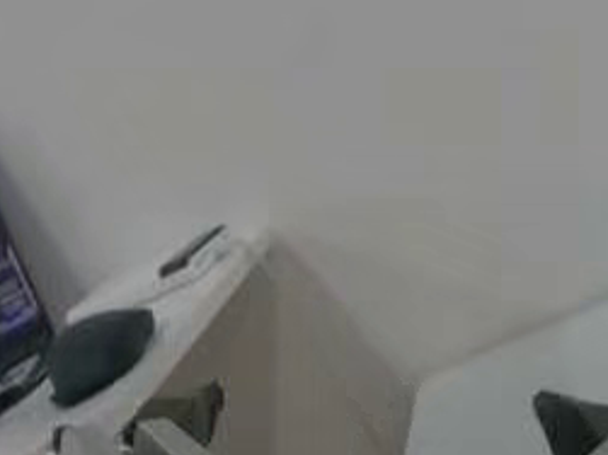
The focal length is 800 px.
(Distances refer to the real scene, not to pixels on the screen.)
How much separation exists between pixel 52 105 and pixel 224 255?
238 millimetres

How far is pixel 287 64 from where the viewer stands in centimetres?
71.7

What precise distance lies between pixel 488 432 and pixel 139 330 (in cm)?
27.4

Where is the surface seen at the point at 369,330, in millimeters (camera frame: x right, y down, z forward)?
(65, 100, 781)

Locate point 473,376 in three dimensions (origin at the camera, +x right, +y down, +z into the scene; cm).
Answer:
(15.0, 13.1, 69.9)

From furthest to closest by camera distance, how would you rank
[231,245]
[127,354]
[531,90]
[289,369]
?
[289,369], [231,245], [531,90], [127,354]

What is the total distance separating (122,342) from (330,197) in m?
0.27

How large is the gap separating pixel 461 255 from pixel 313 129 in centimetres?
17.9

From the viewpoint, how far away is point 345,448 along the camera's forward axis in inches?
32.67

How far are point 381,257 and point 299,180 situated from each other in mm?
107

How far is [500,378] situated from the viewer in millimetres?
672

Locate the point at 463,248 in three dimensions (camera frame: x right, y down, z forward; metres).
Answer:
(0.148, 0.019, 0.731)

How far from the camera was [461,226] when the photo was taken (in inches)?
28.52

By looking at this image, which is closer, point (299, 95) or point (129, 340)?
point (129, 340)

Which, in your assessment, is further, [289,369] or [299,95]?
[289,369]

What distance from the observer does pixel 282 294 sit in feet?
2.60

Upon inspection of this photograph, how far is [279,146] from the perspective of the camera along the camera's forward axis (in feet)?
2.44

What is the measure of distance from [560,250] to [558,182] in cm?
6.4

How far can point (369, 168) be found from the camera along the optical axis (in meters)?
0.73

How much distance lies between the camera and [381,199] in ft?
2.41

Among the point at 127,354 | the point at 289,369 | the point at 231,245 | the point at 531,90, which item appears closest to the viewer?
the point at 127,354

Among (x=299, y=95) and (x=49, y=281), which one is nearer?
(x=299, y=95)

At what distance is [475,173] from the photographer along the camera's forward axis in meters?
0.71
